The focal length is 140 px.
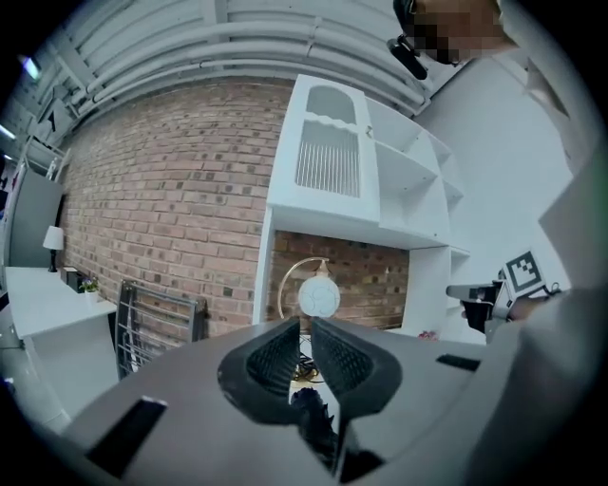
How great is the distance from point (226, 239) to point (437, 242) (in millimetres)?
906

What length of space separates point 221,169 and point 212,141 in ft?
0.728

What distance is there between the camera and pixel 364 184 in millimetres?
374

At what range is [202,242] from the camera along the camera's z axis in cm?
59.0

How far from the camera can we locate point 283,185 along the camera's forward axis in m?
0.335

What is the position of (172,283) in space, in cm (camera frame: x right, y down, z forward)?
(-63.4, 19.0, 53.9)

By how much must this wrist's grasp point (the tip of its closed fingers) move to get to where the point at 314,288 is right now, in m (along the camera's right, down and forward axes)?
(0.026, 0.078, 0.307)

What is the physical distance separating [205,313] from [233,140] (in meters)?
0.917

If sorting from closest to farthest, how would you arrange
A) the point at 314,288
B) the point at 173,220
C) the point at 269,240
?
the point at 269,240 → the point at 314,288 → the point at 173,220

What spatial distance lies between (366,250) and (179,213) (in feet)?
3.227

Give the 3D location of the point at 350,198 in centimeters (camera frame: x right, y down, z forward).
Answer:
(12.3, -12.1, 36.2)

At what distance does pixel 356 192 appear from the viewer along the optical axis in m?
0.375

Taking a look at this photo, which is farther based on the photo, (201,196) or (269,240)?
(201,196)

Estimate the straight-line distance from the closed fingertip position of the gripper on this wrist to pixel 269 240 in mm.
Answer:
289

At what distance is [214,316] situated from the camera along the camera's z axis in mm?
565

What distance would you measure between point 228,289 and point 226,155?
690mm

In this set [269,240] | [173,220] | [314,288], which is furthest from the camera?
[173,220]

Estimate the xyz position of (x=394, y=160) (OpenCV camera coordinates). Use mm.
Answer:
(380, -348, 491)

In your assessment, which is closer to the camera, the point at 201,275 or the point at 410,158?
the point at 410,158

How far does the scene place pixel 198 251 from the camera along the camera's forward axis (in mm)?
582

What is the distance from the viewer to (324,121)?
38.0 centimetres

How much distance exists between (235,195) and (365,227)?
0.594m

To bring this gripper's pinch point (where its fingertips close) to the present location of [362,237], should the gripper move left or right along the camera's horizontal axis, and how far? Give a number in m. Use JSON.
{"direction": "right", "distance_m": 0.234}

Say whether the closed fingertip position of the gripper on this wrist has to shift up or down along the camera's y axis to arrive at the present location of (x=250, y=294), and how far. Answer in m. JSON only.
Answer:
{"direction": "down", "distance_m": 0.177}

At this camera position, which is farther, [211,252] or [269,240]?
[211,252]

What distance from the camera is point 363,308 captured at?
2.287 ft

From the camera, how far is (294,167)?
345 mm
